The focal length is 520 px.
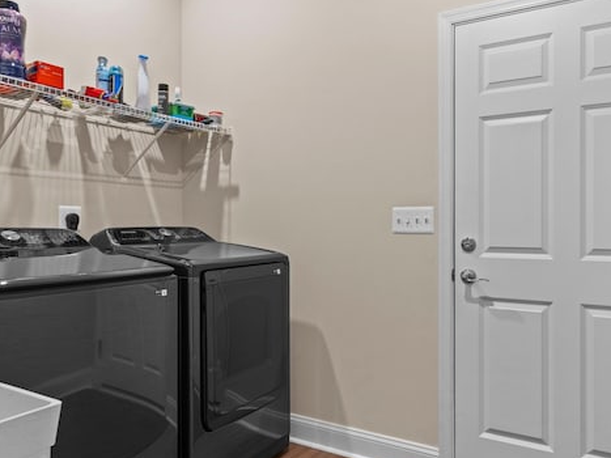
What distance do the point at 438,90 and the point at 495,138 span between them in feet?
1.03

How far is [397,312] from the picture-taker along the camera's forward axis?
90.0 inches

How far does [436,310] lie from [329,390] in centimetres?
69

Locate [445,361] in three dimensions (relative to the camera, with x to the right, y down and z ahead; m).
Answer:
(0.59, 0.56, 2.15)

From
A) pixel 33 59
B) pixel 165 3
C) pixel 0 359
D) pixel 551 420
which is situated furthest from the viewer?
pixel 165 3

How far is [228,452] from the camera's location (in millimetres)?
2070

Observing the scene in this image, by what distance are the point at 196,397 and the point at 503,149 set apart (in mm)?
1519

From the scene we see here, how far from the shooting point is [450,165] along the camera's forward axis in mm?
2141

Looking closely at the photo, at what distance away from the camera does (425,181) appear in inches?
86.9

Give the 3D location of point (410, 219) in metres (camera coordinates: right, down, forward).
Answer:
(0.46, -0.04, 2.24)

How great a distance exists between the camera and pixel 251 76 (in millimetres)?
2762

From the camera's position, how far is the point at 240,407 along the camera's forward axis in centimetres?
212

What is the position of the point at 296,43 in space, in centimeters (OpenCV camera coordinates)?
(-4, -93, 260)

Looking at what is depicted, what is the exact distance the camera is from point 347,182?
8.00ft

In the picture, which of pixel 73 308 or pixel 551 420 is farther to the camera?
pixel 551 420

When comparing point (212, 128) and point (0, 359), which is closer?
point (0, 359)

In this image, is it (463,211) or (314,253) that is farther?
(314,253)

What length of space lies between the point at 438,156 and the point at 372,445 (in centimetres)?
133

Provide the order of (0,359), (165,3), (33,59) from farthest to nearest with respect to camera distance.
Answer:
(165,3), (33,59), (0,359)

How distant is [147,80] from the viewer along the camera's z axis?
8.45 feet

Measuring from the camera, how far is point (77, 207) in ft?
8.27

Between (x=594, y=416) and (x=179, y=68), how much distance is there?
270cm

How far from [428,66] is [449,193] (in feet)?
1.82
